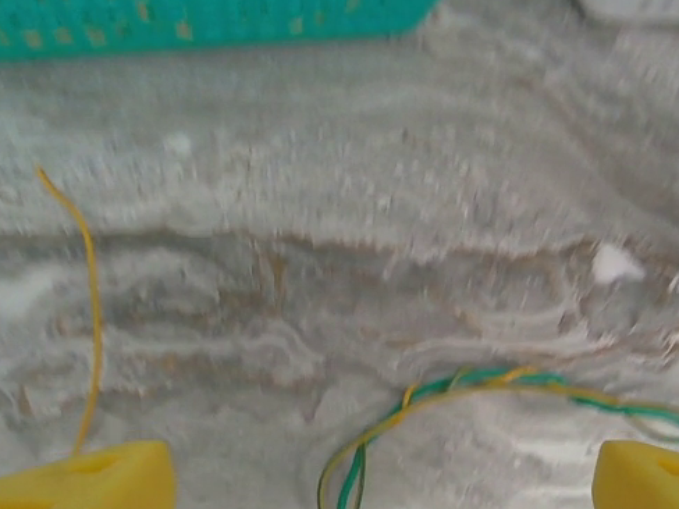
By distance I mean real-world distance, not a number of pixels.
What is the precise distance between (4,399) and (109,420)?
1.32 inches

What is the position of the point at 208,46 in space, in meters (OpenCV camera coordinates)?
(-0.054, -0.085, 0.228)

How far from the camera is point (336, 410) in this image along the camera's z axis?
0.185m

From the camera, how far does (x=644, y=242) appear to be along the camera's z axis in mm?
216

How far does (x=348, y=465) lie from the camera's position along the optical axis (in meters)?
0.179

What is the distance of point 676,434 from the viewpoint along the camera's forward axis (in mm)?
189

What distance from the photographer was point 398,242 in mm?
209

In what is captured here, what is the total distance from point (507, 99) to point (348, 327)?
125mm

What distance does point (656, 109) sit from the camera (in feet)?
0.794

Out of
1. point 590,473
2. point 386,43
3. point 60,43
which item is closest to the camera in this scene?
point 590,473

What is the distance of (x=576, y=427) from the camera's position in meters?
0.188

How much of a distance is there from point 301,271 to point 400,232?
41mm

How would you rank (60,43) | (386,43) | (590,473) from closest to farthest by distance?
(590,473) → (60,43) → (386,43)

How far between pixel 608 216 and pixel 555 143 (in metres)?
0.038

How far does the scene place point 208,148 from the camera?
21.7cm

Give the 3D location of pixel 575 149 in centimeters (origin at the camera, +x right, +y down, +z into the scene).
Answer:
(10.2, -4.5, 23.0)

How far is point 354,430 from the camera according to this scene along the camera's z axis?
0.183 meters

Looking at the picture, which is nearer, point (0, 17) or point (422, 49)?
point (0, 17)

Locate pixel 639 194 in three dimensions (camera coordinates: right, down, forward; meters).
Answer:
(0.128, -0.026, 0.225)

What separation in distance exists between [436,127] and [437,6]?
2.63 inches

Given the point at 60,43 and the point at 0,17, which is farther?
the point at 60,43

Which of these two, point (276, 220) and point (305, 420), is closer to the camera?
point (305, 420)

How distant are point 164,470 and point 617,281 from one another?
0.183m
